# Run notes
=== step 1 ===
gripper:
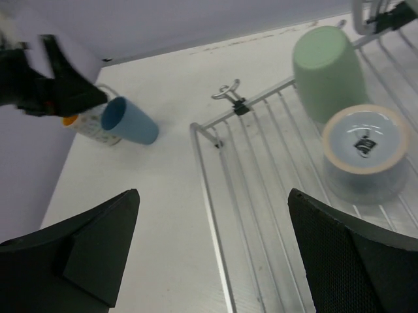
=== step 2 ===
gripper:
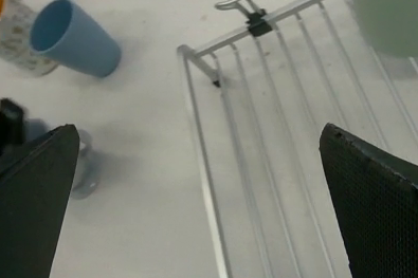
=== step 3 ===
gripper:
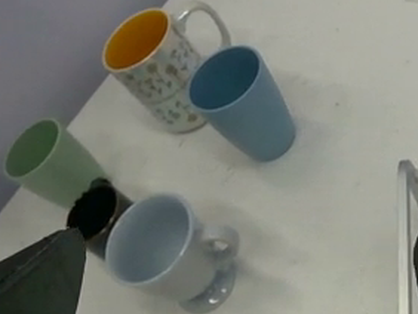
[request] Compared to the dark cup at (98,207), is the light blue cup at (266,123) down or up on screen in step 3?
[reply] up
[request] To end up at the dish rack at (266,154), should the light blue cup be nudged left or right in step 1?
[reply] right
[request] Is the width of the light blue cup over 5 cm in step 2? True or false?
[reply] true
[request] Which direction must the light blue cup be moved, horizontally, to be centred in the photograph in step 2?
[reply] right
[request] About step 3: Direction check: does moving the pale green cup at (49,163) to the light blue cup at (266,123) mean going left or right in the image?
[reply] right
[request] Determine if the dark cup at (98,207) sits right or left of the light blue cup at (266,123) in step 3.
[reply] left
